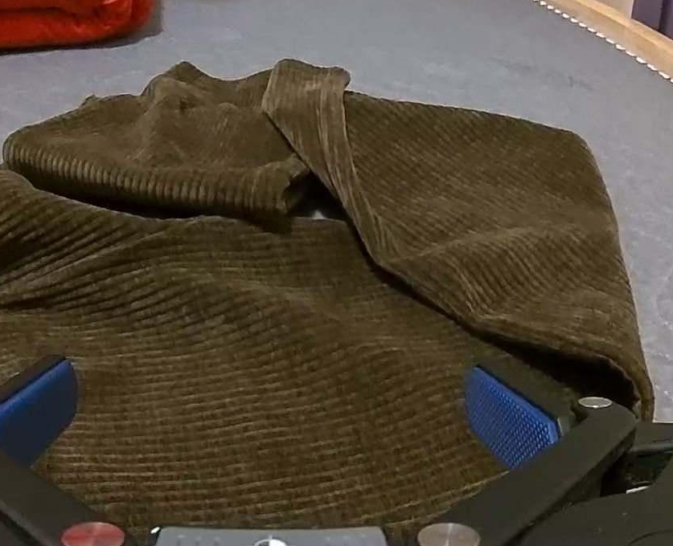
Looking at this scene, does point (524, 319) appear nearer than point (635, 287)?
Yes

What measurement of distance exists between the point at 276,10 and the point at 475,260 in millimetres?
767

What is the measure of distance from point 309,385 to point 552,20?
3.497ft

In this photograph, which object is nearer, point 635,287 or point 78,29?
point 635,287

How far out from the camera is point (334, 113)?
0.464m

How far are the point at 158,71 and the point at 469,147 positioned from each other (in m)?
0.443

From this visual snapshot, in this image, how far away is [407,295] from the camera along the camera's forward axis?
1.304 ft

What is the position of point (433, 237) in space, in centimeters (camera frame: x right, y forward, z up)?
(6.9, 42.3, 2.5)

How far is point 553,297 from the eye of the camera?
0.384 metres

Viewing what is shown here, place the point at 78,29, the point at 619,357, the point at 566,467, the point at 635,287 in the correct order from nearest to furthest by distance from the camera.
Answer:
the point at 566,467 < the point at 619,357 < the point at 635,287 < the point at 78,29

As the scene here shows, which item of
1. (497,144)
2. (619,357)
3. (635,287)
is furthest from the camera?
(497,144)

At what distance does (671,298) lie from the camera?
413 millimetres

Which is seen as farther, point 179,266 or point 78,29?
point 78,29

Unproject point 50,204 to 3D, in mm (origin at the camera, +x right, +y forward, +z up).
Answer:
(-179, 346, 41)

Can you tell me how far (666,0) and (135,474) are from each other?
4.419 feet

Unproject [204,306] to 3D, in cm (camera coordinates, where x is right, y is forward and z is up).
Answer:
(-7.8, 35.2, -2.0)

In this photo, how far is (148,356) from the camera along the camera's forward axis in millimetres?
336

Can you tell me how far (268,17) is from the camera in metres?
0.948

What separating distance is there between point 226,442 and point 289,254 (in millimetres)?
149

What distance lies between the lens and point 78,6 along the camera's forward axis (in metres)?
0.750

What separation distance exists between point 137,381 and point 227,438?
0.211 feet

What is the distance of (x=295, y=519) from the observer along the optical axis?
0.858ft

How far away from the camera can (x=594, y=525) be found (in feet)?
0.199
